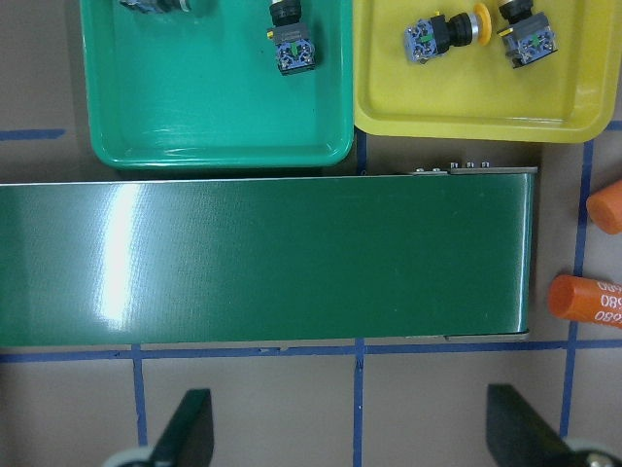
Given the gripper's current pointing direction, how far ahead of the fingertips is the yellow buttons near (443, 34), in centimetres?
28.5

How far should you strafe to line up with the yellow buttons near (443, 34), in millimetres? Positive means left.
-108

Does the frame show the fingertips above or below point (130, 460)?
above

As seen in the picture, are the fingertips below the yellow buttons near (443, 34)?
yes

